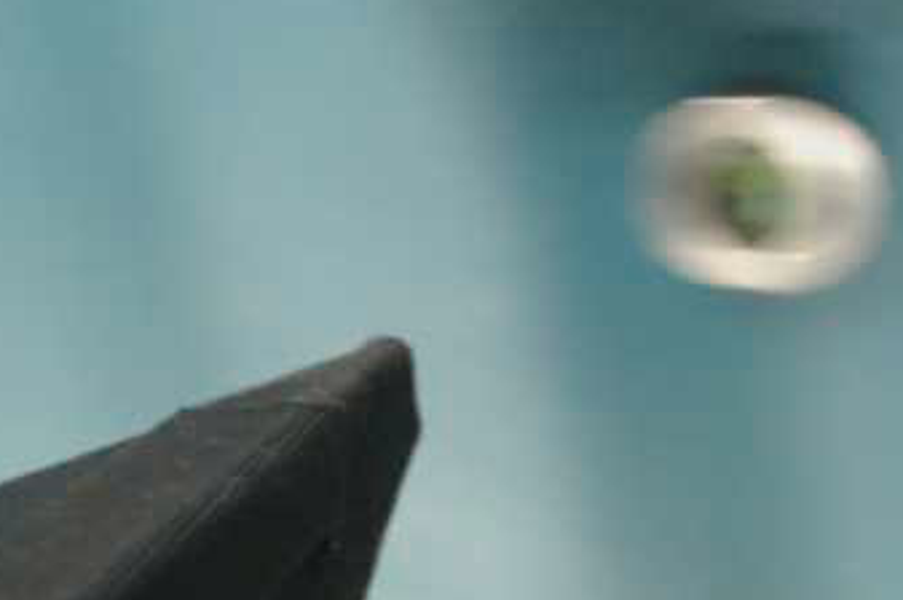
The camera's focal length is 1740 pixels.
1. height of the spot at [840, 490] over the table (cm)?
0.0cm
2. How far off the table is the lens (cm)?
21.0cm
